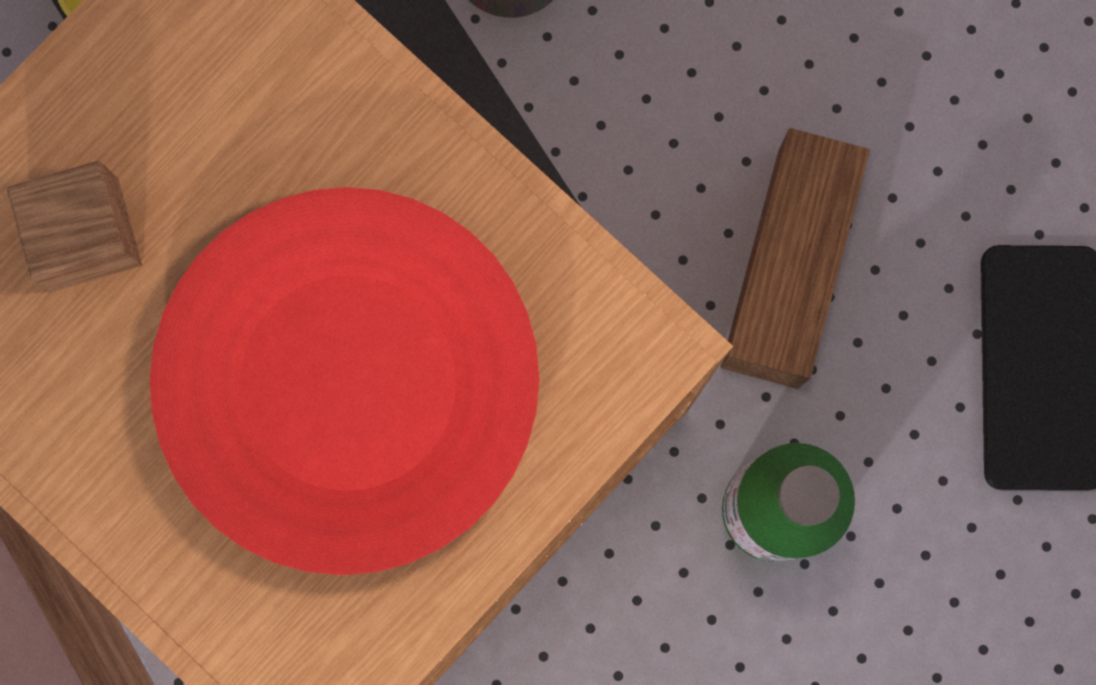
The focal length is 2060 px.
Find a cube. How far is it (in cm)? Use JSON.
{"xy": [74, 226], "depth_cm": 87.8}
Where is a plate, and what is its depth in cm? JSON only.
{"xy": [344, 381], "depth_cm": 90.6}
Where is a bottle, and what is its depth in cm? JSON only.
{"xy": [789, 503], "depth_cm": 104.5}
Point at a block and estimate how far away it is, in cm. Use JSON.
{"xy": [795, 259], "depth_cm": 117.9}
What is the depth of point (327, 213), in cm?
90.3
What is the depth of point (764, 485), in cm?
108.1
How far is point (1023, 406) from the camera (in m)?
1.224
